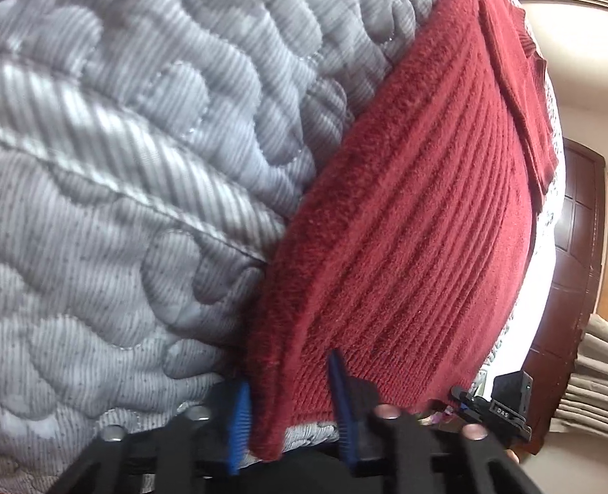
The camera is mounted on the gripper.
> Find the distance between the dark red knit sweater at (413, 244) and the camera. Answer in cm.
15.3 centimeters.
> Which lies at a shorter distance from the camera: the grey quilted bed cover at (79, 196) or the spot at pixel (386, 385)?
The grey quilted bed cover at (79, 196).
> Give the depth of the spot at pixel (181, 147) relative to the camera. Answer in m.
0.063 meters.
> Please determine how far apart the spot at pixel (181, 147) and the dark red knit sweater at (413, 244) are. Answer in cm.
12.7 centimeters.
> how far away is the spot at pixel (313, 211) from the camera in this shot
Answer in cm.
9.0 centimeters.
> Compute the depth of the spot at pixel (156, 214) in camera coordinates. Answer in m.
0.064 meters.
